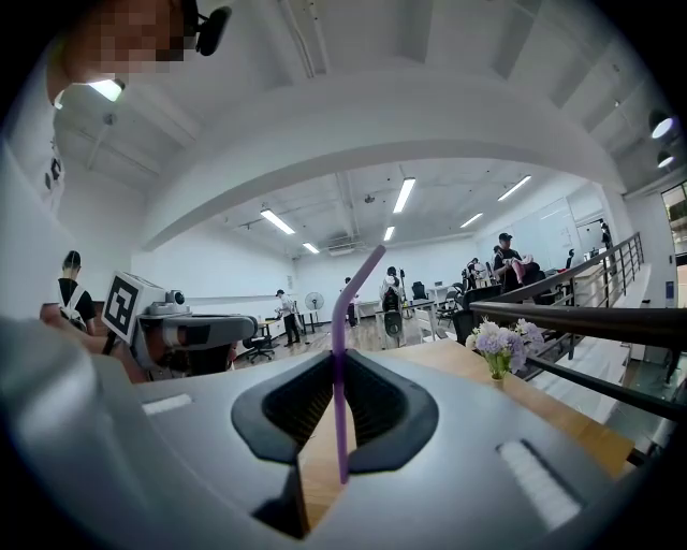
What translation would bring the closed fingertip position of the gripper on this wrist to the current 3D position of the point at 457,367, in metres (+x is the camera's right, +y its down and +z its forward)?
(0.585, 0.427, 0.537)

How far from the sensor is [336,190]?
11.212 feet

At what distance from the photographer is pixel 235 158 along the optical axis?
3.573 ft

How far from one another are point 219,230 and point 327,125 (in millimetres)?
3614

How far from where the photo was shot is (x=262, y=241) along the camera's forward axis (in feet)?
15.623

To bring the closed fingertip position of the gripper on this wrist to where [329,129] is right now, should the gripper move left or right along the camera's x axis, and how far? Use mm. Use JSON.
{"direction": "left", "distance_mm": 97}

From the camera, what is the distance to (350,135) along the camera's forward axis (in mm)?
964

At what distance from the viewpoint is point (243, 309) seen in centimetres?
371.9

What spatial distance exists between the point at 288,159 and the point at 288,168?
2.63 inches

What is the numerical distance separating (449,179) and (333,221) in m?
3.549

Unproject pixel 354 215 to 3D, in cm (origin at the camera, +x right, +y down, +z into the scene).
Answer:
(36.7, -174.4, 477.3)

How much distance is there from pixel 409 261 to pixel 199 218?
19.910ft

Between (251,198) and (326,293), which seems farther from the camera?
(326,293)

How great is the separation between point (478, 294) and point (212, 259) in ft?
14.331

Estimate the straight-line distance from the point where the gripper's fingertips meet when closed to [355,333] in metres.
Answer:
4.818

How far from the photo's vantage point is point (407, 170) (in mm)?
3178

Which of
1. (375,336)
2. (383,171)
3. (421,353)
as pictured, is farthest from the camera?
(375,336)

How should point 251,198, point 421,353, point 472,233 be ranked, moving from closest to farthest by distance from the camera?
point 421,353
point 251,198
point 472,233

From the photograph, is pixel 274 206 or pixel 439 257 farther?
pixel 439 257

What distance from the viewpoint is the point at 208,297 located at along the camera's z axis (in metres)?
2.795

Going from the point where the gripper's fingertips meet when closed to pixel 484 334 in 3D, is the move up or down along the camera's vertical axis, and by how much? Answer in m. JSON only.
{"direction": "down", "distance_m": 0.111}

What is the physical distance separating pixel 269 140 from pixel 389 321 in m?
2.900

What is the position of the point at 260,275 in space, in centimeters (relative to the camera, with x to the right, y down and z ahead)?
(-250.1, 9.2, 460.5)

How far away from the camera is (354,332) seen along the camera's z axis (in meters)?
4.720

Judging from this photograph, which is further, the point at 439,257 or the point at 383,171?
the point at 439,257

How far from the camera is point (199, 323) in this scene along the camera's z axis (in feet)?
0.437

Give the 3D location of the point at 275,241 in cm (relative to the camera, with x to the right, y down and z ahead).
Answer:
(-228.0, -106.1, 519.6)
